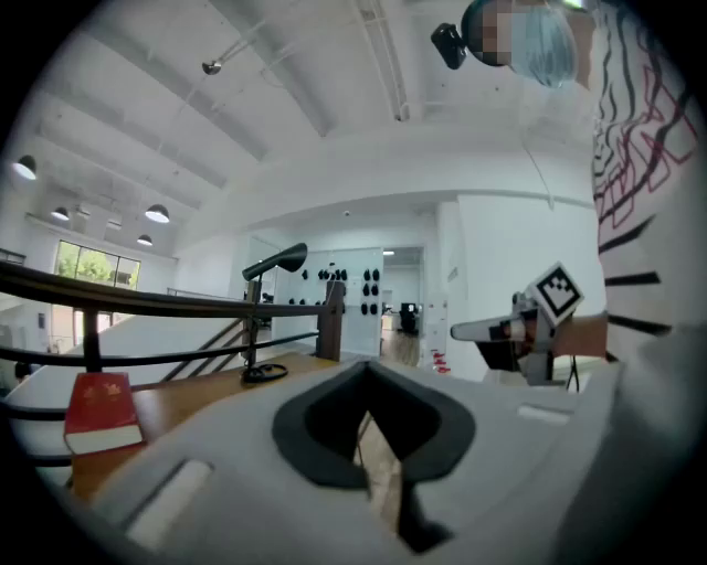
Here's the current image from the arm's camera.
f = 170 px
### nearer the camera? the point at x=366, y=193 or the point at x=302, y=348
the point at x=366, y=193

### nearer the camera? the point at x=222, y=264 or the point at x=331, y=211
the point at x=331, y=211

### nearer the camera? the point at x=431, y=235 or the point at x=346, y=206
the point at x=346, y=206

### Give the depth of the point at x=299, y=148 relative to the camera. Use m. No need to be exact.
about 2.4 m

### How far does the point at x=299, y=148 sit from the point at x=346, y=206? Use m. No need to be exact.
about 1.7 m

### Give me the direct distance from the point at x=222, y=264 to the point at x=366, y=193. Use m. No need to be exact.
about 3.3 m

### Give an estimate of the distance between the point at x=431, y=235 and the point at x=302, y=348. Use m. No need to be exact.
about 4.0 m

